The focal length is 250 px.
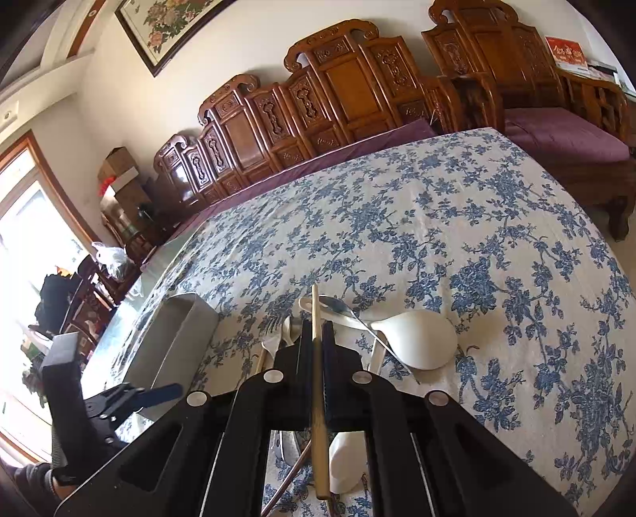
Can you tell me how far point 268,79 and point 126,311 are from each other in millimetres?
1342

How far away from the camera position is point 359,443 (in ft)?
0.448

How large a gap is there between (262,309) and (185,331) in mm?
115

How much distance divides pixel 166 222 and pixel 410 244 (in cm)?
207.9

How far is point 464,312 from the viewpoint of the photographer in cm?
18.9

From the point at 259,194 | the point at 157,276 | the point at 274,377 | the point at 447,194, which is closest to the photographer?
the point at 274,377

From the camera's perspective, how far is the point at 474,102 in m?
0.568

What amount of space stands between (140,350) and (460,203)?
0.546 metres

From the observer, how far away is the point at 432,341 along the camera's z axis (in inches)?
6.67

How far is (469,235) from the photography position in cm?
24.7

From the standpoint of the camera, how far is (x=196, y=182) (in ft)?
5.286

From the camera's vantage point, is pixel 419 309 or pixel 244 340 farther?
pixel 244 340

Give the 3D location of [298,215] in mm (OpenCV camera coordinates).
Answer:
(-39, -86, 488)

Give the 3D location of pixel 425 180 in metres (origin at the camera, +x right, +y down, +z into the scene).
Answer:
(0.182, -0.134, 0.373)

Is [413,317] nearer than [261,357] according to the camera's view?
Yes

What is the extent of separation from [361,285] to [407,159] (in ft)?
1.114

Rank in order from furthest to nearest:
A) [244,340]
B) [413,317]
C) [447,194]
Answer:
1. [447,194]
2. [244,340]
3. [413,317]

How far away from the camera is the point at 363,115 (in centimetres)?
104.2

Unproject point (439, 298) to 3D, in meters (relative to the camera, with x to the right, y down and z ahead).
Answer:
(0.116, 0.037, 0.212)

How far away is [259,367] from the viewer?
0.242m

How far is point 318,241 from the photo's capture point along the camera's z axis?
0.376 meters

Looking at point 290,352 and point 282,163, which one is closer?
point 290,352

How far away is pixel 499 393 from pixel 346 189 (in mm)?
433
